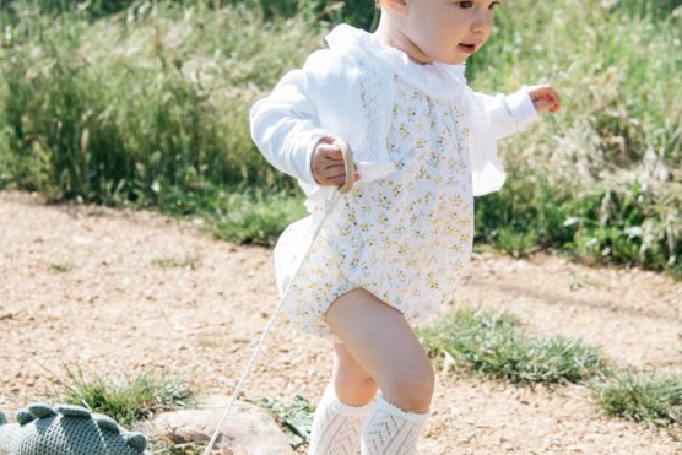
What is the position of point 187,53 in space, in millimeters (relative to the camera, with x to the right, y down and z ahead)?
(-793, -897, 6287)

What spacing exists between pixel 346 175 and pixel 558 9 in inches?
176

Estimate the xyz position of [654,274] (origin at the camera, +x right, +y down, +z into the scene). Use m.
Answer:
(1.33, 0.20, 5.16)

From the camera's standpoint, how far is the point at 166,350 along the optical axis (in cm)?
405

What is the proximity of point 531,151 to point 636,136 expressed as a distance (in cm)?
49

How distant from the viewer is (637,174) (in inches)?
214

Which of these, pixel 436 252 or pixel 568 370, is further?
pixel 568 370

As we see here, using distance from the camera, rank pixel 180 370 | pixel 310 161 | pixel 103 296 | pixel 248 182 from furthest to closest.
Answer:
pixel 248 182 > pixel 103 296 > pixel 180 370 > pixel 310 161

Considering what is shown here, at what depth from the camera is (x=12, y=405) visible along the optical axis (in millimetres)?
3549

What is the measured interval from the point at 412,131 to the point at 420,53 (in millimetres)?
183

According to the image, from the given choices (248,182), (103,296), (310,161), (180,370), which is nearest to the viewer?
(310,161)

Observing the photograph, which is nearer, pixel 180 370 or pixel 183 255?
pixel 180 370

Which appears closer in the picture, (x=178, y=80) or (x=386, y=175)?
(x=386, y=175)

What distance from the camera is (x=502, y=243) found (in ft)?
17.4

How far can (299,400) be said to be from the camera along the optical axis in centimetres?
370

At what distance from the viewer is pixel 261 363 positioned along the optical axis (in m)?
4.04

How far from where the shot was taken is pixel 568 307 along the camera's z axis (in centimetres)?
476

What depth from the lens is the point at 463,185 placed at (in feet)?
8.94

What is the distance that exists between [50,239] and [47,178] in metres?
0.66

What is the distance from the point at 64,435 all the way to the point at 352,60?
1009 millimetres

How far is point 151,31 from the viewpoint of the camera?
6.32 m

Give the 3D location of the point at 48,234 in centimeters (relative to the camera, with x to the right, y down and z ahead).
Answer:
(-125, 3, 521)

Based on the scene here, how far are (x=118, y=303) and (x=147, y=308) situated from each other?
0.12m
